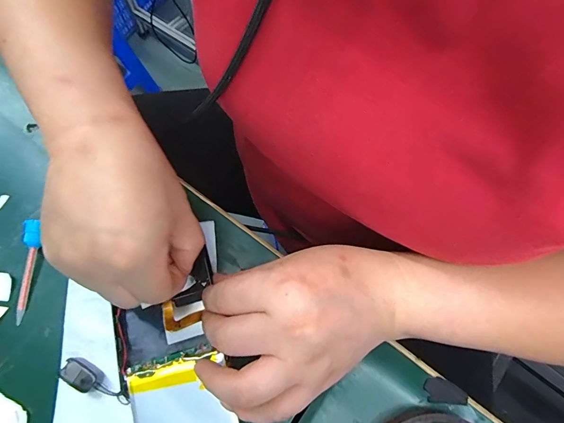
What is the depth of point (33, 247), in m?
0.26
